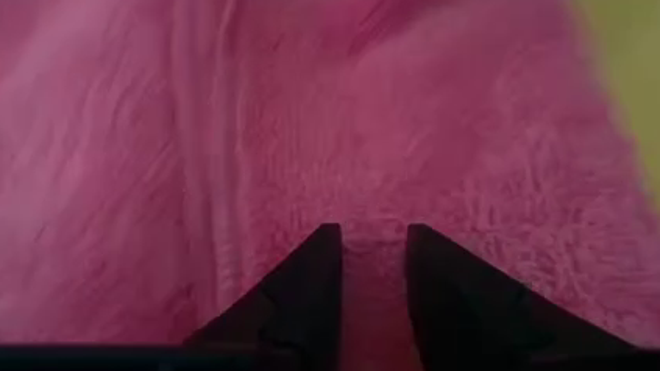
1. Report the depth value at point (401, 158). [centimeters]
12.1 cm
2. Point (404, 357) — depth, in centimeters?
10.2 cm
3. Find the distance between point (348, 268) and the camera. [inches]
4.3 in
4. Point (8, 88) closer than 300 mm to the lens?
Yes
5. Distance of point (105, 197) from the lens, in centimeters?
11.5 cm
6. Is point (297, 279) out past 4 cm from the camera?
Yes
